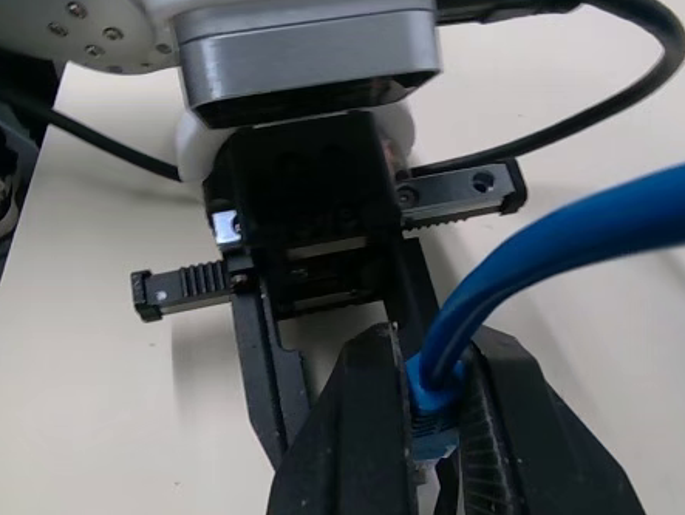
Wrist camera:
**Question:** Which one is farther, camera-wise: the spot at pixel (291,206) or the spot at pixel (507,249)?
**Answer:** spot at pixel (291,206)

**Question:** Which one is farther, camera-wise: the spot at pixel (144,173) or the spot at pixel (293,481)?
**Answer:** spot at pixel (144,173)

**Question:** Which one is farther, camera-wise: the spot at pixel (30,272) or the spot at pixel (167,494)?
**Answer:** spot at pixel (30,272)

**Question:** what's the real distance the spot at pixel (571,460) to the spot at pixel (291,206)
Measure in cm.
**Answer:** 8.4

